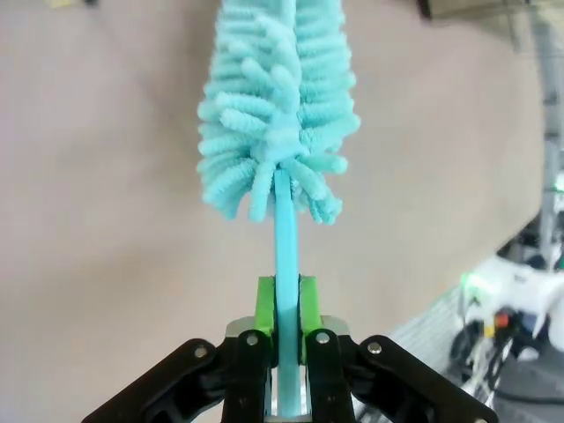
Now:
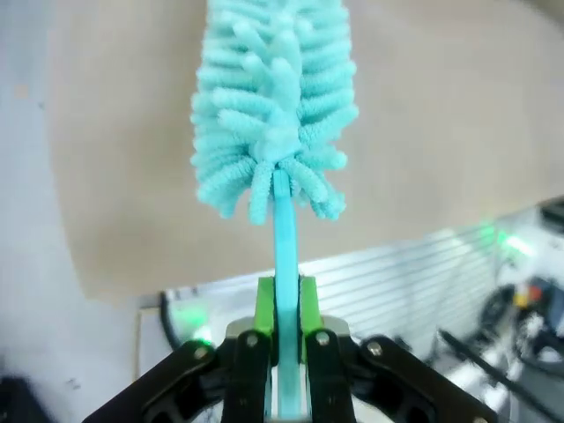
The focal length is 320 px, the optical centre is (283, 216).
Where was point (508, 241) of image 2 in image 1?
[471, 281]
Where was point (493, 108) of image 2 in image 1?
[449, 180]
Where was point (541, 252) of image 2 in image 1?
[505, 286]
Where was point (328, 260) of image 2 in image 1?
hidden
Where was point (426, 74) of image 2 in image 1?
[372, 173]
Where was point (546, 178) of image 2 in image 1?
[507, 222]
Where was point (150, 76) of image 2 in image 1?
[38, 265]
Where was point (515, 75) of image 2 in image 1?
[472, 130]
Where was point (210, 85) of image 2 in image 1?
moved
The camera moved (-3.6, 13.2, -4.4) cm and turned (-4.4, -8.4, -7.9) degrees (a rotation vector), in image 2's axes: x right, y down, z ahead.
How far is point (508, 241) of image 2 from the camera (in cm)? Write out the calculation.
Same point in image 1: (471, 281)
Lens distortion: too large to triangulate
Depth ≈ 74.1 cm
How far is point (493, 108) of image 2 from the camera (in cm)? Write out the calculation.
Same point in image 1: (449, 180)
Lens distortion: too large to triangulate
Depth ≈ 42.5 cm
